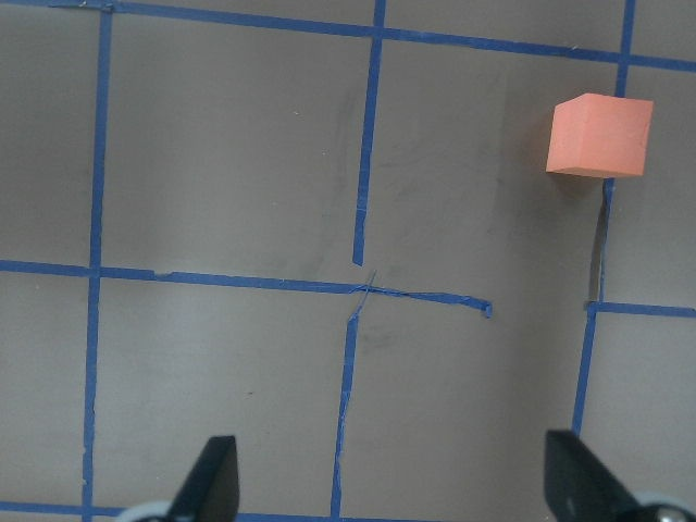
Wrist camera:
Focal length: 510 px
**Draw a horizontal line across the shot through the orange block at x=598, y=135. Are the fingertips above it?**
No.

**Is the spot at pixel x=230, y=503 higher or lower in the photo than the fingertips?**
In the photo, the spot at pixel x=230, y=503 appears lower than the fingertips.

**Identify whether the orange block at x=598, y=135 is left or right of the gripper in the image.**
Confirmed: right.

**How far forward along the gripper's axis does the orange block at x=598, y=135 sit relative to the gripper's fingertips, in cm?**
Roughly 28.2 cm ahead of the tips.

